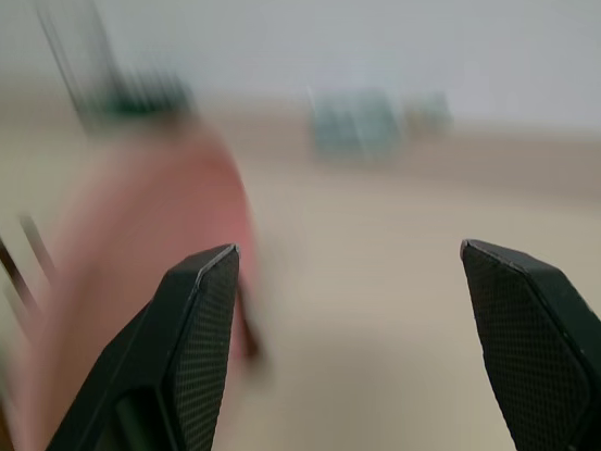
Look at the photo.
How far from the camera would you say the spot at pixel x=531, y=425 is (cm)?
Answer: approx. 6.9 cm
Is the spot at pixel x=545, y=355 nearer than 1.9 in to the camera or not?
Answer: no
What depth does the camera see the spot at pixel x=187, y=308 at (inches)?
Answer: approx. 2.7 in
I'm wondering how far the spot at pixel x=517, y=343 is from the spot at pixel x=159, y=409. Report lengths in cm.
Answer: approx. 6.0 cm
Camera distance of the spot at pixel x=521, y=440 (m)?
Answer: approx. 0.073 m
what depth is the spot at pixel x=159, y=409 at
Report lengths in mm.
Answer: approx. 59 mm
